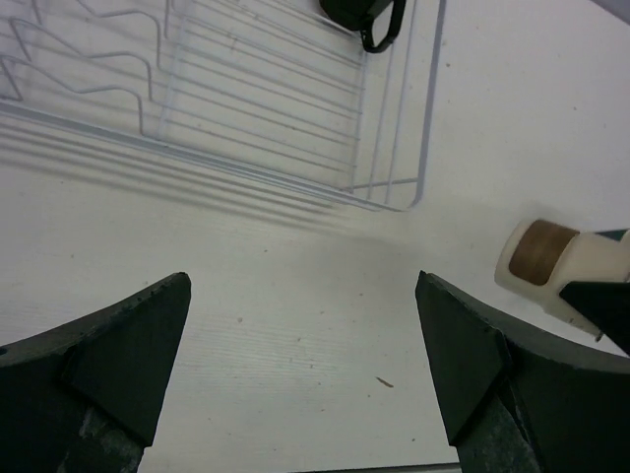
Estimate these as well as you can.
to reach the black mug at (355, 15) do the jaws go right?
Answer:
yes
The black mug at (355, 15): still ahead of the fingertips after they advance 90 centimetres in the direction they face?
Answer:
no
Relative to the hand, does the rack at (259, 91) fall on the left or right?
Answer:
Going by the photo, left.
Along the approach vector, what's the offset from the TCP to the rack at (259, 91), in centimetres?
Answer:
Approximately 29.1 centimetres.
